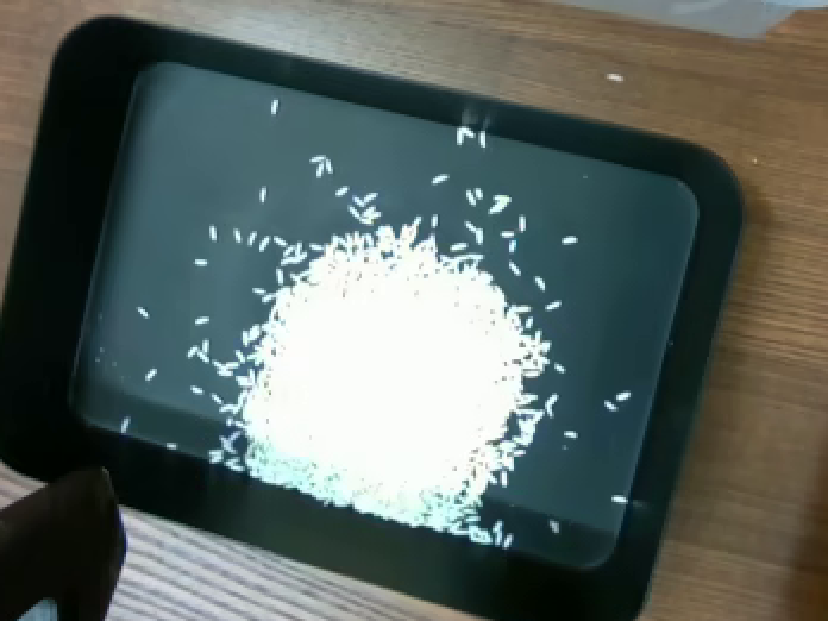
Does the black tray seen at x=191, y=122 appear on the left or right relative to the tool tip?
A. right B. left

B

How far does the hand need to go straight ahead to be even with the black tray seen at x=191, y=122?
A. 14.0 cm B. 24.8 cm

B

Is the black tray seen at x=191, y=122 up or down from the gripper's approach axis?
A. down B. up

A

